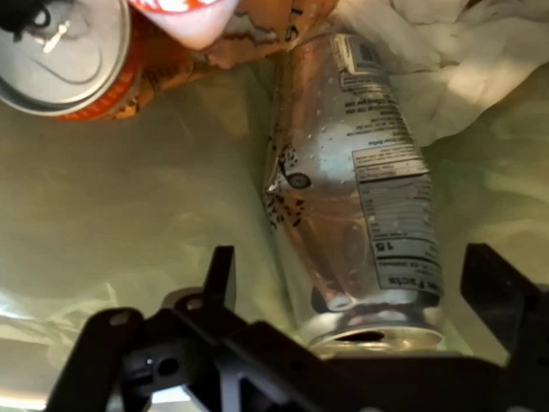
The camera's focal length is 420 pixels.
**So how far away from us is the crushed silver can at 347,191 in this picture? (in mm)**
176 millimetres

